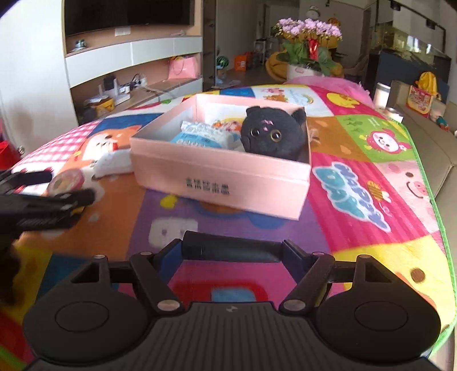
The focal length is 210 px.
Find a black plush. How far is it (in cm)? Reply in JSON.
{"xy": [273, 133], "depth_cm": 19.7}
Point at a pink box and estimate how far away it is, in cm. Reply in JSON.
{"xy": [264, 184], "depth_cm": 20.0}
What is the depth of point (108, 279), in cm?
6.5
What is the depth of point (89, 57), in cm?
87.0
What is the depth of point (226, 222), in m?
0.216
